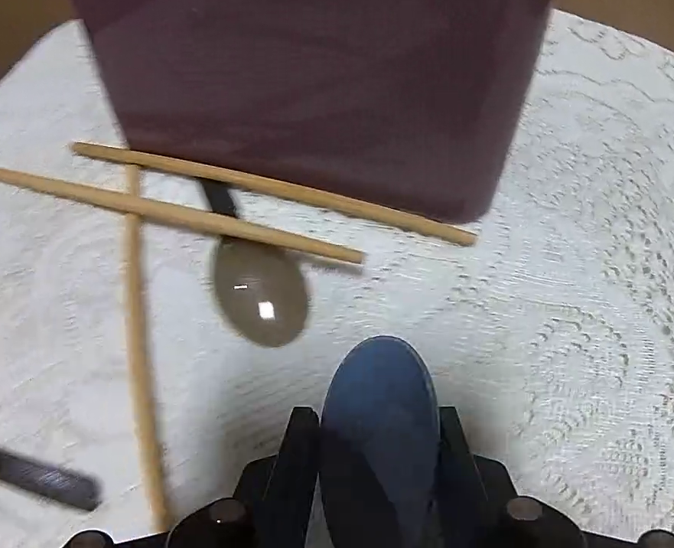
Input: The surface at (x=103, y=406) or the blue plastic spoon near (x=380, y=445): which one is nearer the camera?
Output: blue plastic spoon near (x=380, y=445)
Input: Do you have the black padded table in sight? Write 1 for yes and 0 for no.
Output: 0
